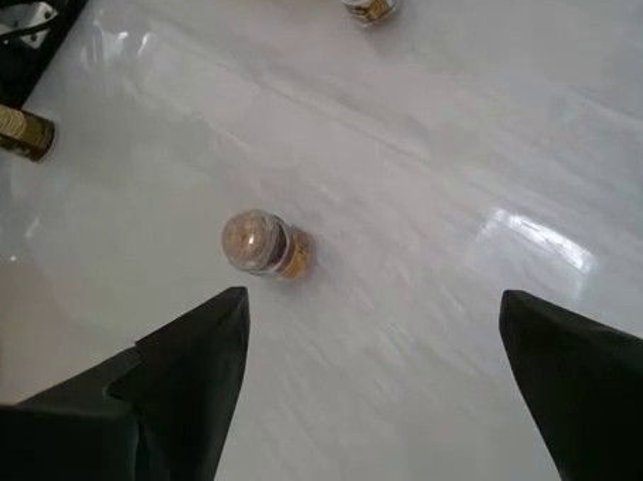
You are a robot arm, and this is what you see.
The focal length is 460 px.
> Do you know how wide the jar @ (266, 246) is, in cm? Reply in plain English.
Somewhere near 3.8 cm.
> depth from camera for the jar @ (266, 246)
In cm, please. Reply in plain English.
Estimated at 27.3 cm.
